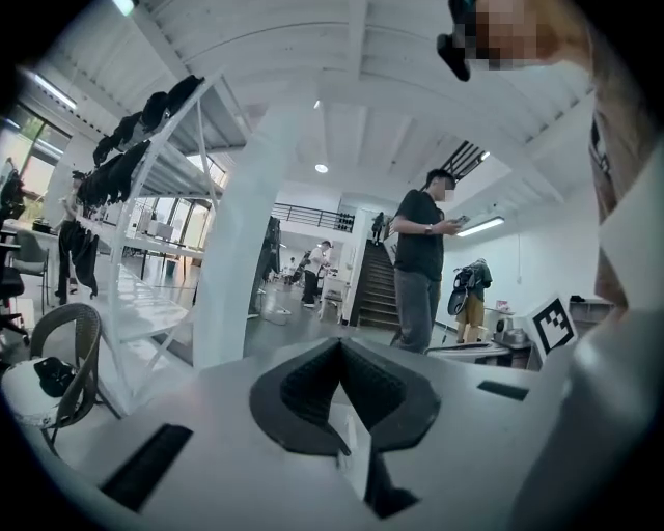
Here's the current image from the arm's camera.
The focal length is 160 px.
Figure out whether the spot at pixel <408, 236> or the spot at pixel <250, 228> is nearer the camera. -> The spot at pixel <250, 228>
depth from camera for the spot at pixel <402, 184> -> 6.24 meters
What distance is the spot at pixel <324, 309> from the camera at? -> 2.68 meters
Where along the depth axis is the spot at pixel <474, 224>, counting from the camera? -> 2.60 meters
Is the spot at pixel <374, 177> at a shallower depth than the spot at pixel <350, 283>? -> No
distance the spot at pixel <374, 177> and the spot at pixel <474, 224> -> 4.83 meters
